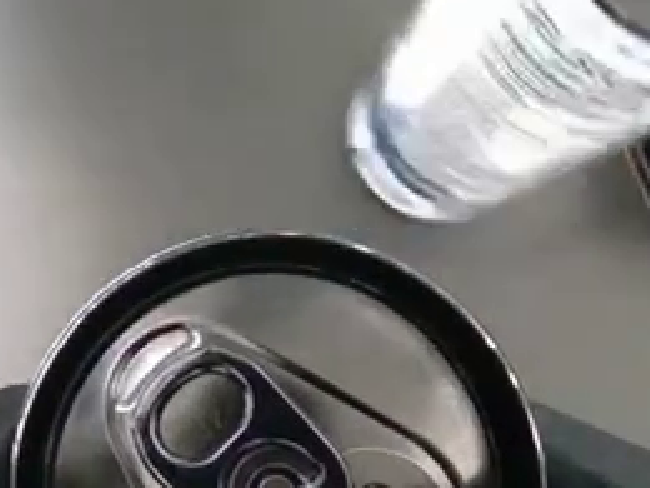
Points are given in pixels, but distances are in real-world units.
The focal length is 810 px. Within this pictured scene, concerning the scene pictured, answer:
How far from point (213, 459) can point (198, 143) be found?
20.3cm

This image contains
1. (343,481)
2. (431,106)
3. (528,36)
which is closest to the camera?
(343,481)

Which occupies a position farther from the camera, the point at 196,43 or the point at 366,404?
the point at 196,43

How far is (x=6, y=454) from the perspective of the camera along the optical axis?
82mm

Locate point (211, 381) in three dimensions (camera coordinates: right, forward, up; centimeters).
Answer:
(-1.2, 8.4, -1.4)

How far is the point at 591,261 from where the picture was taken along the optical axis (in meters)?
0.291

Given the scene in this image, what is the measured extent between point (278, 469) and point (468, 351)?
0.024 metres

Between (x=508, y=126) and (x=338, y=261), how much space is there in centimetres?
9.4

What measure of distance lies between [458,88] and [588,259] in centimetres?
14.0

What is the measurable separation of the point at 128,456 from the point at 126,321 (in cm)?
1.4

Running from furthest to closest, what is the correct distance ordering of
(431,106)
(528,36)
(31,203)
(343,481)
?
1. (31,203)
2. (431,106)
3. (528,36)
4. (343,481)

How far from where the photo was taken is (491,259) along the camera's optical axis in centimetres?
28.5

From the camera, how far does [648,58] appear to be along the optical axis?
0.133m

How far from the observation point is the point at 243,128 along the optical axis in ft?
0.909

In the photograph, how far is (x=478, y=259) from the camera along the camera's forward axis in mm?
284

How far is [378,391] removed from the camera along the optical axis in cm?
8.6

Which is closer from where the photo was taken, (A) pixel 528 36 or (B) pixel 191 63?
(A) pixel 528 36

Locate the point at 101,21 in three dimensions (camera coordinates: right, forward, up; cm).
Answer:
(-7.7, 27.4, 7.7)

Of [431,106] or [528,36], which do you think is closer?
[528,36]

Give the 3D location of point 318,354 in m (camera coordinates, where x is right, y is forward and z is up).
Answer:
(-0.001, 0.087, -0.012)

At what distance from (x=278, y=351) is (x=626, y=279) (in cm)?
23.1

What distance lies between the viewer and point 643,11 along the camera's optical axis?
0.134 metres

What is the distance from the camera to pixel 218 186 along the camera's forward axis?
0.273m
